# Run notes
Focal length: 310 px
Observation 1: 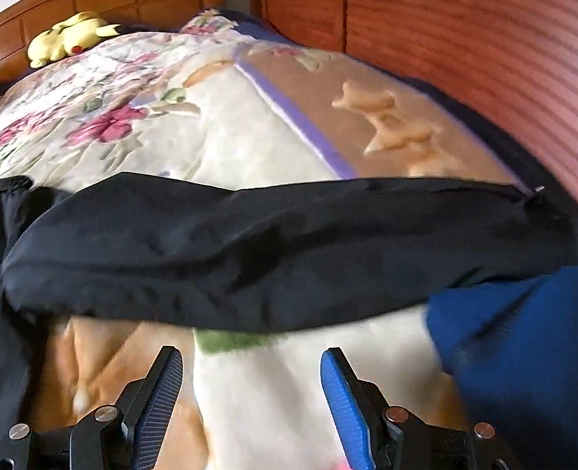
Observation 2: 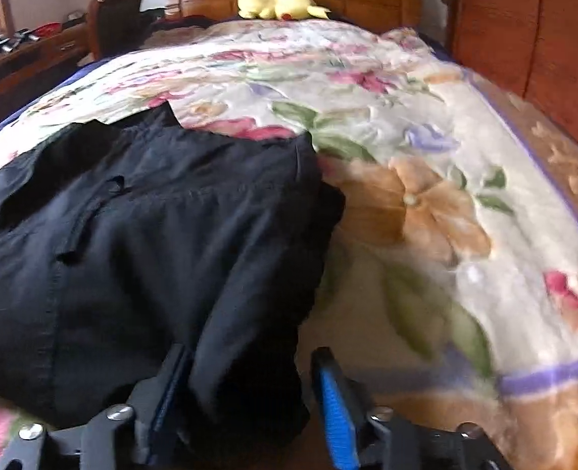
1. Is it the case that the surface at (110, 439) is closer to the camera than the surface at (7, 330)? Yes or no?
Yes
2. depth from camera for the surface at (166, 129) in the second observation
Maybe 297 millimeters.
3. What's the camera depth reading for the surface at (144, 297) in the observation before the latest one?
The surface at (144, 297) in the observation before the latest one sits about 176 millimeters away.
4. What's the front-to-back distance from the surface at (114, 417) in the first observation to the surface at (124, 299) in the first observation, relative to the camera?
117 millimeters farther.
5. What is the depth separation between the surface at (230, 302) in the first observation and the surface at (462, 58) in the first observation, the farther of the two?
Around 165 millimeters deeper.
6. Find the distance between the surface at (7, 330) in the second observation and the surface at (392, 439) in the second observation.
Straight line: 197 millimeters.
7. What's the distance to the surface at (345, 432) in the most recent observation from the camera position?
71 millimeters, roughly.
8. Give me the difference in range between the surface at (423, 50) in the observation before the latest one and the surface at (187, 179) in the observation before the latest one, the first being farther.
Around 127 millimeters, I think.
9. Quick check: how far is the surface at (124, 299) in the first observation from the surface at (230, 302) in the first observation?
It comes to 69 millimeters.
